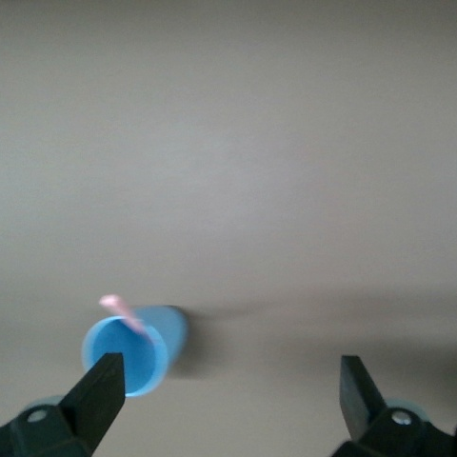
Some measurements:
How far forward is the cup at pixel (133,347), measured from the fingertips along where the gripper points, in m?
0.223 m
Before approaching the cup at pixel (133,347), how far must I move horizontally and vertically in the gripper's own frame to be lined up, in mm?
123 mm left, 94 mm down
